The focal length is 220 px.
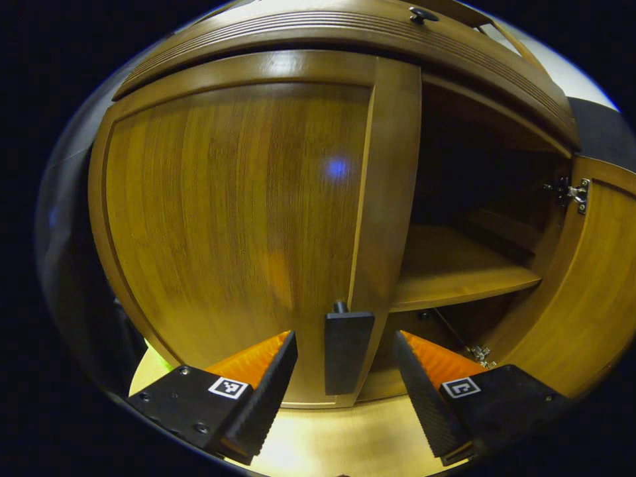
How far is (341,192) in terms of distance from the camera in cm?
12.6

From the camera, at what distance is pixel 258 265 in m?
0.141

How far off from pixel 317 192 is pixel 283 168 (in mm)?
26

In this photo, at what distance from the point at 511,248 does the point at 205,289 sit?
43.3 centimetres

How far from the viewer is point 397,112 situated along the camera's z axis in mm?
102

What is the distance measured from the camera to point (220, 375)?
3.08 inches

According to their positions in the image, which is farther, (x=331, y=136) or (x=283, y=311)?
(x=283, y=311)

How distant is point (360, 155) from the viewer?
117mm

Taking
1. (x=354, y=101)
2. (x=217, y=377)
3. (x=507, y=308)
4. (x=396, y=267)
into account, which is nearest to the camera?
(x=217, y=377)

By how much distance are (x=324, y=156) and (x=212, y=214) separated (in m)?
0.083

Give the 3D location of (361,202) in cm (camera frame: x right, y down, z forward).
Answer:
(2.6, -2.5, 12.5)

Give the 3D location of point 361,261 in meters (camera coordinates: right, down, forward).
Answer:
(0.028, 0.017, 0.136)

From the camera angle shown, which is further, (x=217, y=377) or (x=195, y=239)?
(x=195, y=239)

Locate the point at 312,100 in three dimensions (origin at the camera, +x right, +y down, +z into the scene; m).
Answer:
(-0.007, -0.094, 0.102)

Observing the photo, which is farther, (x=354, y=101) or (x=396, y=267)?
(x=396, y=267)

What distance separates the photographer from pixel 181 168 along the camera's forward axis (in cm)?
11.6

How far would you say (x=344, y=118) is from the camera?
0.108m

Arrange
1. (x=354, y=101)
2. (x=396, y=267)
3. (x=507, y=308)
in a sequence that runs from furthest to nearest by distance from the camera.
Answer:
1. (x=507, y=308)
2. (x=396, y=267)
3. (x=354, y=101)

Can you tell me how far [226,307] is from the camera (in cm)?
15.4

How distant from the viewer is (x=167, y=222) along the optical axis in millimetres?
129

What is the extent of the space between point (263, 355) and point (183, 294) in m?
0.096

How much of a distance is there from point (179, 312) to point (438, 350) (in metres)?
0.213

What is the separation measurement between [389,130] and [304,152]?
0.174 ft
